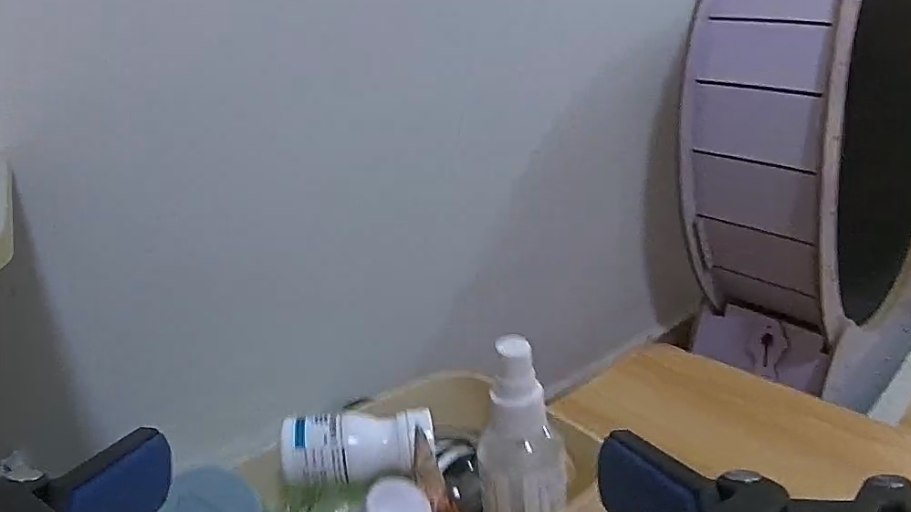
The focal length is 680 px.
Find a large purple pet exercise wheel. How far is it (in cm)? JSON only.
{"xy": [808, 109], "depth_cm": 83.0}
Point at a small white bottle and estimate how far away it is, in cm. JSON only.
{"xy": [518, 451], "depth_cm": 27.2}
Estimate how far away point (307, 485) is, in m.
0.31
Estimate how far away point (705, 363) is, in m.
0.47
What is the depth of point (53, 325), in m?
0.75
